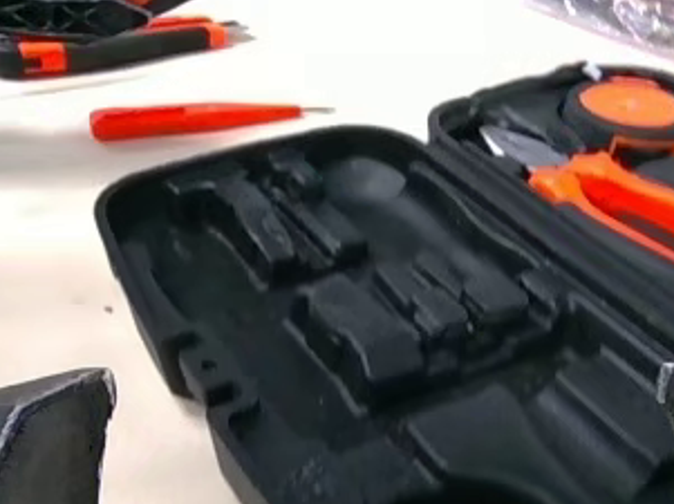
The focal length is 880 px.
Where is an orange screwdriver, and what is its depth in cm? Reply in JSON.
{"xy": [113, 124], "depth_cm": 42.0}
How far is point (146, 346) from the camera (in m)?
0.294
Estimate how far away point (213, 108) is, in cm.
43.0
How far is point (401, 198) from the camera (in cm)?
35.4
